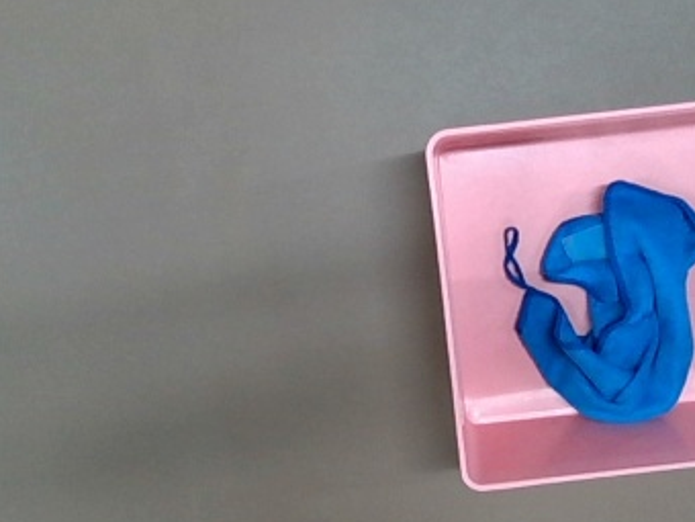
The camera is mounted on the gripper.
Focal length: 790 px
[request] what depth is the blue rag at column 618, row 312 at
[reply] Around 578 mm
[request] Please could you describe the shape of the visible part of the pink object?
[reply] It looks rectangular with rounded corners.
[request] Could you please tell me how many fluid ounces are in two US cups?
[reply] 16 US fluid ounces
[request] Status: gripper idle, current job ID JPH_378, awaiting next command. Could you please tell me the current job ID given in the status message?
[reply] The current job ID is JPH_378.
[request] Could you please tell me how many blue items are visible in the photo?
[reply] Just one
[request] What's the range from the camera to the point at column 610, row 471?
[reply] Around 518 mm
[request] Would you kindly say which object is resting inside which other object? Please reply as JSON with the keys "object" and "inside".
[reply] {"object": "blue cloth", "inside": "pink tray"}
